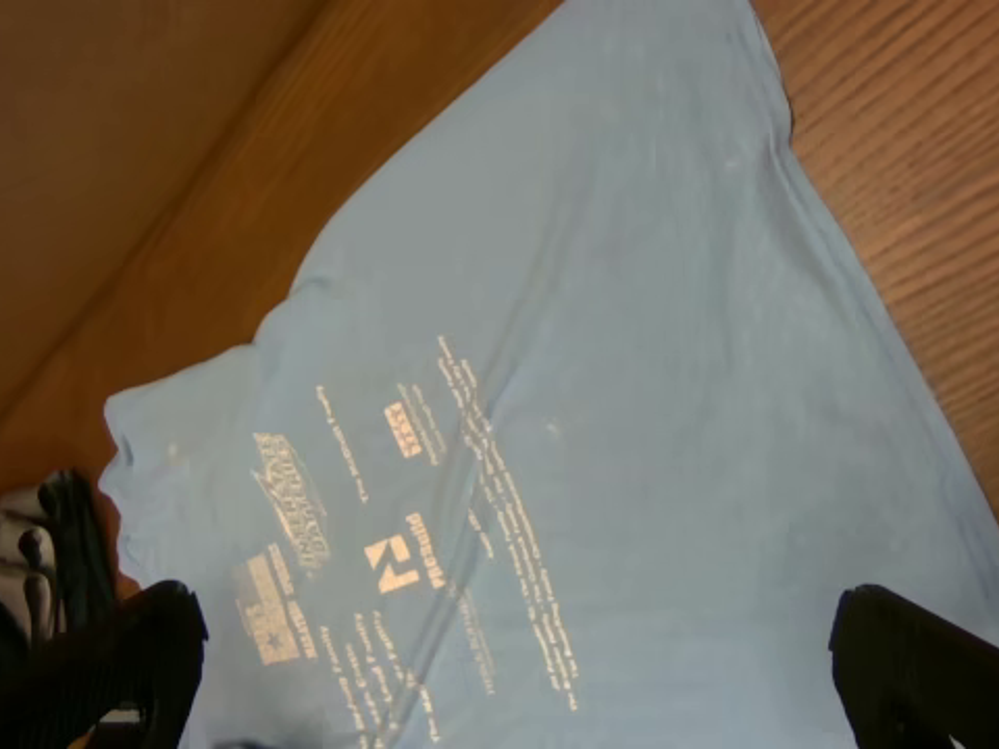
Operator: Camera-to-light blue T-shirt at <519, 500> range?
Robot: 0.449 m.
